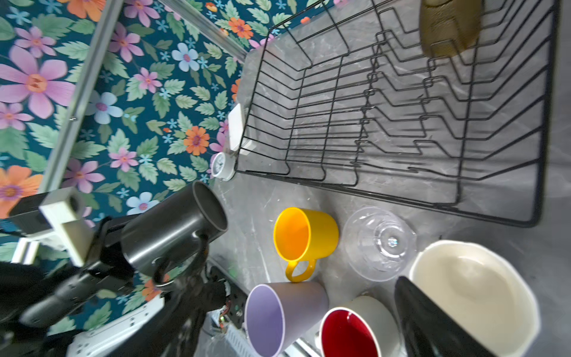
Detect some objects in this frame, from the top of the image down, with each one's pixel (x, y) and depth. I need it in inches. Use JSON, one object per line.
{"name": "black wire dish rack", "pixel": [348, 99], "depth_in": 16.8}
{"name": "yellow mug", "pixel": [299, 234], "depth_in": 15.5}
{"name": "purple cup", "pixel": [277, 314], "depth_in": 13.5}
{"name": "white mug with red interior", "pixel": [362, 326], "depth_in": 12.3}

